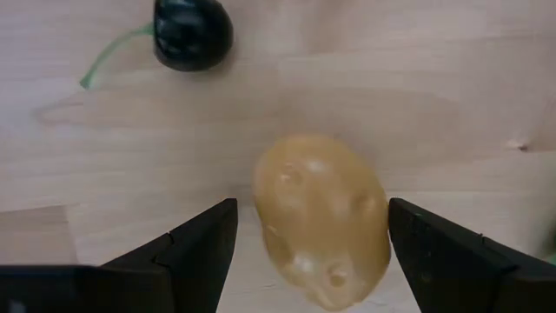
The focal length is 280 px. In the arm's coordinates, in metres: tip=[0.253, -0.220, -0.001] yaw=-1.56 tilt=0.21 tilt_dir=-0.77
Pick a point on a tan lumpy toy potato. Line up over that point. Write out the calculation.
Tan lumpy toy potato: pixel (321, 218)
Spot straight below the gripper: (306, 208)
Gap right in the image ≈ -0.002 m
Gap up in the image ≈ 0.007 m (as if seen from straight overhead; perspective puts the point's pixel below the landing spot)
Image right, in the arm's axes = (cos(yaw), sin(yaw)) = (cos(-1.56), sin(-1.56)) = (0.011, -1.000)
Image up, in the arm's axes = (-sin(yaw), cos(yaw)) = (1.000, 0.011)
Move = gap right × image right + gap up × image up = -0.002 × (0.011, -1.000) + 0.007 × (1.000, 0.011) = (0.007, 0.002) m
New position = tip + move = (0.253, -0.220) + (0.007, 0.002) = (0.260, -0.218) m
Distance to move = √(0.007² + 0.002²) = 0.007 m
Lined up already (within 0.02 m)? 0.007 < 0.02, so yes
